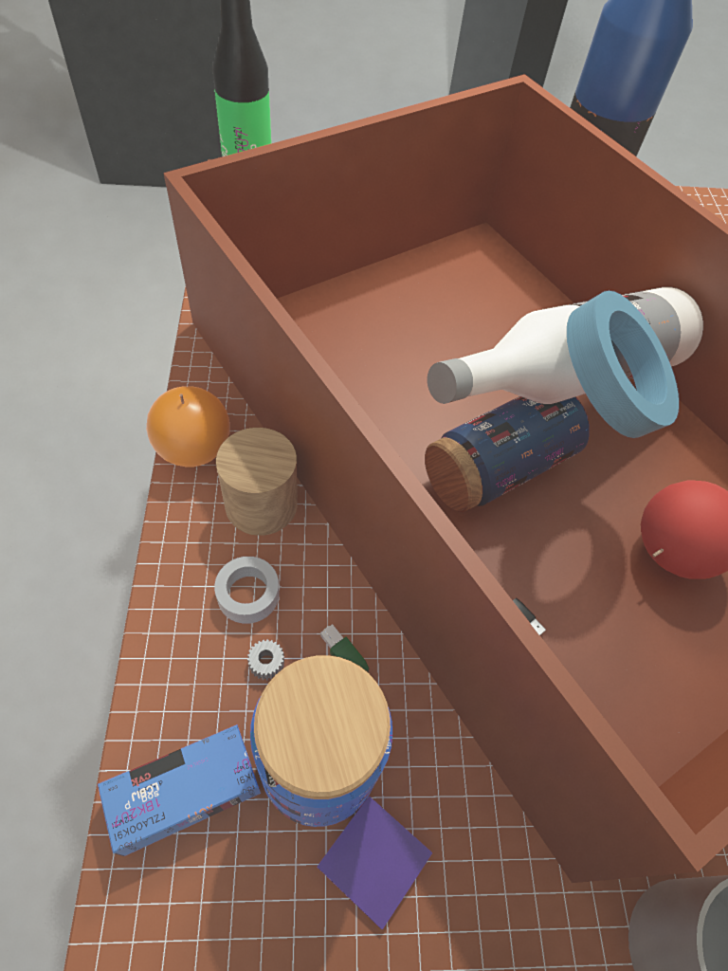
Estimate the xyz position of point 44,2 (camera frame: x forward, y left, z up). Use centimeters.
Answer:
(231.4, 112.1, 169.3)

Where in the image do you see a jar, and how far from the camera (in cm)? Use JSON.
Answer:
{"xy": [320, 739], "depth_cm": 36.2}

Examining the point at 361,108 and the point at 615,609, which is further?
the point at 361,108

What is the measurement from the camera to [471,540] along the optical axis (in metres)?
0.578

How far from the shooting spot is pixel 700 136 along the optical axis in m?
2.158

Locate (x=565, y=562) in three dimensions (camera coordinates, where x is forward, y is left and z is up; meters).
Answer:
(0.573, -0.175, -0.067)

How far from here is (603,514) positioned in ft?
1.979

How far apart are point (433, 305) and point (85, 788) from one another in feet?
2.856

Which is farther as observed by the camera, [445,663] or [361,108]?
[361,108]

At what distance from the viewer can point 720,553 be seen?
51.5 cm

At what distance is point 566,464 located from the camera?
63.1 cm

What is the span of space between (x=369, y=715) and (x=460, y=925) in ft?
0.578

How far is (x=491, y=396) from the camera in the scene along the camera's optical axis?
669mm

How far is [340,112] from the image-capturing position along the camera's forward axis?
207.4 centimetres

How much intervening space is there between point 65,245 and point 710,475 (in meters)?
1.595

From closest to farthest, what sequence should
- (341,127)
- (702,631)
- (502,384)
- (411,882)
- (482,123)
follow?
(411,882), (502,384), (702,631), (341,127), (482,123)

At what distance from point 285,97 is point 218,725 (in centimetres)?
214.8

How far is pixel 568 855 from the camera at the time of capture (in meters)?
0.430
